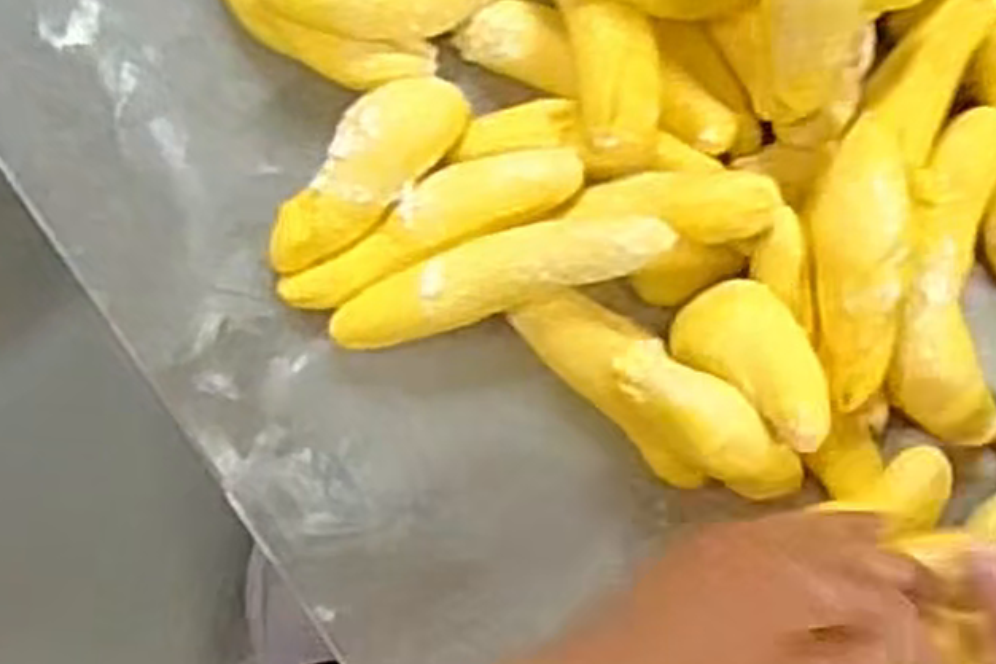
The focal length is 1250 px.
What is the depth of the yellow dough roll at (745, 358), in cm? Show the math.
Endpoints: (676, 313), (829, 435)
Real size ≈ 8.1 cm
Size in the image = √((829 − 676)² + (435 − 313)²) = 196 px
Distance = focal length × real size / size in the image = 1250 × 8.1 / 196 = 51.7 cm
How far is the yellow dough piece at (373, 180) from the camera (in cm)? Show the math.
Endpoints: (271, 269), (455, 86)
Real size ≈ 11.1 cm
Size in the image = √((455 − 271)² + (269 − 86)²) = 260 px
Distance = focal length × real size / size in the image = 1250 × 11.1 / 260 = 53.4 cm
